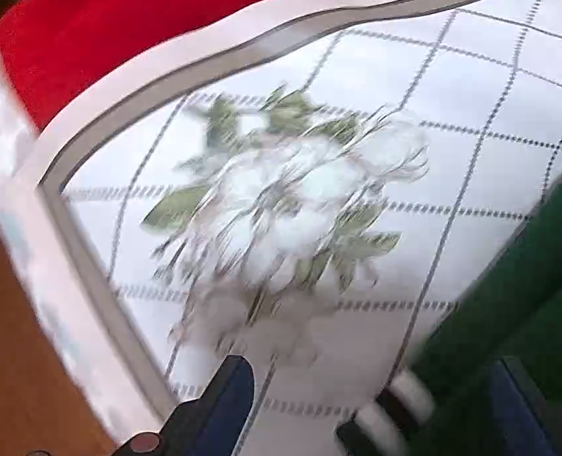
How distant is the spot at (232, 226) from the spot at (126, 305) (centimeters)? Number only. 7
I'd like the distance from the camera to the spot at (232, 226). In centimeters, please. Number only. 19
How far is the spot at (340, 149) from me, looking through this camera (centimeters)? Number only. 20
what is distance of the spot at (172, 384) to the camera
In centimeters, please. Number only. 18
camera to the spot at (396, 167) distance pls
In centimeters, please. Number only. 20
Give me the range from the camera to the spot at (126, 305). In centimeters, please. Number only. 19
